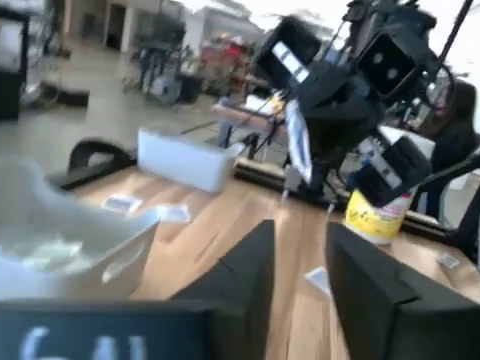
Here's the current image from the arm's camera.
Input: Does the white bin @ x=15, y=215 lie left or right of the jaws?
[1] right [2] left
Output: 2
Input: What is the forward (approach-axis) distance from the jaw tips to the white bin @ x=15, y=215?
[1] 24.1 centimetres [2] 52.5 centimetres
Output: 1
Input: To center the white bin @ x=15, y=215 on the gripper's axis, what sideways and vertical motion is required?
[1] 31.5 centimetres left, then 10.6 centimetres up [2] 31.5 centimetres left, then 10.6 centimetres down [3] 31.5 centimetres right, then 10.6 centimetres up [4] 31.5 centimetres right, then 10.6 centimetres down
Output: 2
